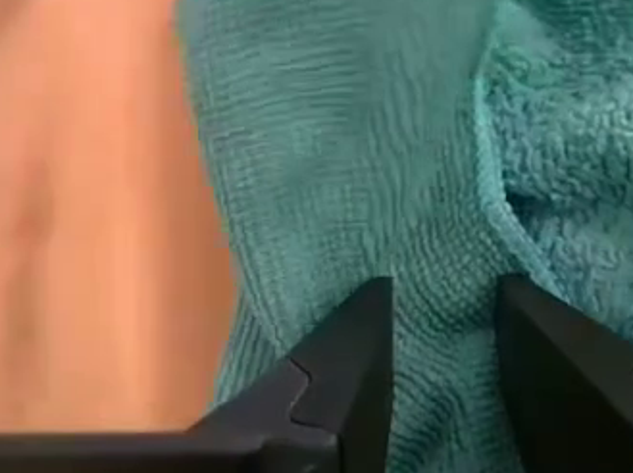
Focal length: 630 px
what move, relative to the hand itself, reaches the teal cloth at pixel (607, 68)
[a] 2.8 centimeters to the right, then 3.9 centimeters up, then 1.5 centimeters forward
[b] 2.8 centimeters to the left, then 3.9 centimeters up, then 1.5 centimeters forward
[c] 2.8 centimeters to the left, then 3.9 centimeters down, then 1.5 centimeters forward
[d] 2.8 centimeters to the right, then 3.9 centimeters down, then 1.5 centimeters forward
a
